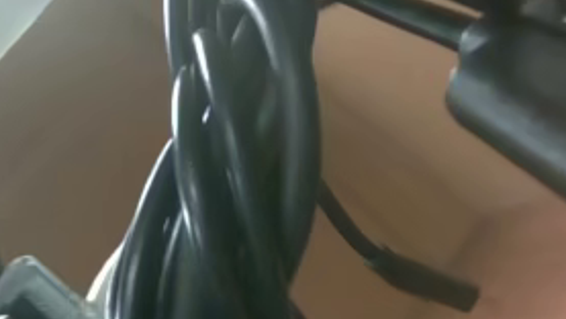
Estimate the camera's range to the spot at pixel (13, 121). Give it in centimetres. Its depth is about 98.1 cm.
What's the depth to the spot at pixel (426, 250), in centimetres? 103.6 cm, roughly.
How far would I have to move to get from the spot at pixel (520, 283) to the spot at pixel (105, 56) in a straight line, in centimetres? Around 66.3 cm, point to point.
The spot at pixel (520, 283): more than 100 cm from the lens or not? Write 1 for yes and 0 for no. 0
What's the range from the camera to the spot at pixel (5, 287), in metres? 0.194 m from the camera.
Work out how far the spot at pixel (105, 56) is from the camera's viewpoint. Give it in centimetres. Roughly 102.9 cm from the viewpoint.
